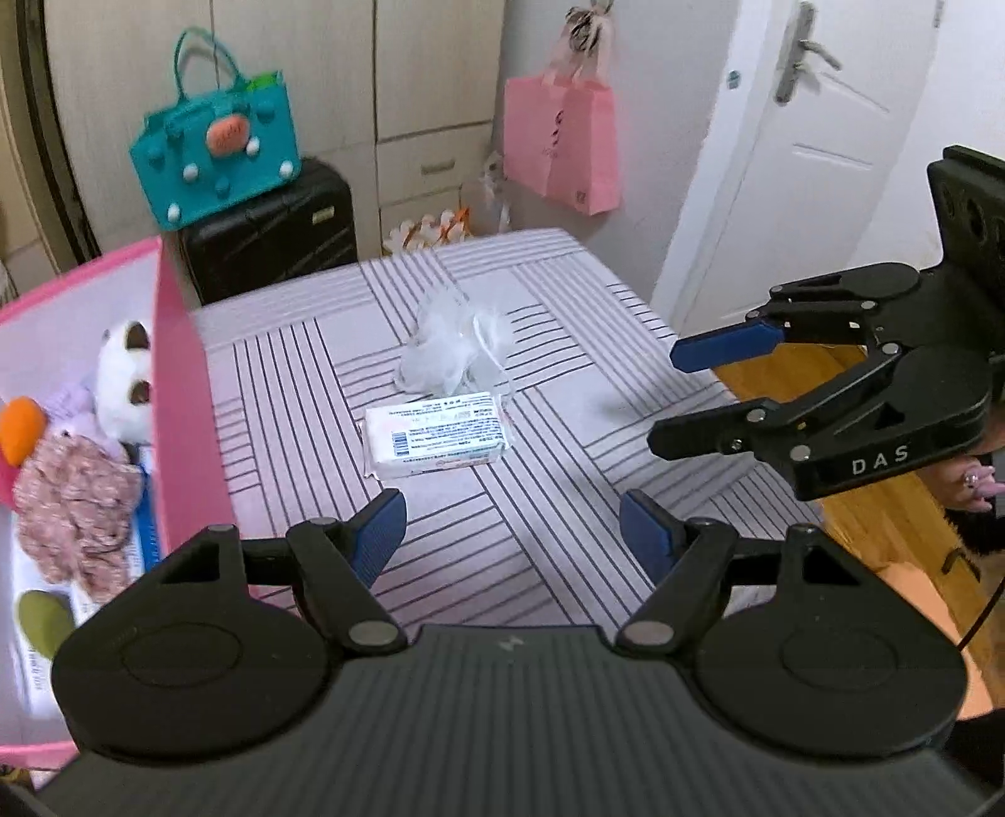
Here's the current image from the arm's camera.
### In which direction, right or left, would the plush toy travel across the frame if it were taken away from the middle?
left

### Horizontally in the camera view, the space between the plush toy and the white wrapped tissue pack lies on which side of the white wrapped tissue pack, right or left?
left

### If this photo were rotated 180 degrees, which side would the black suitcase at (271, 233) be on, right or left?
right

### If the robot kept only the right half of the image, would the part of the black suitcase at (271, 233) still be visible?
no

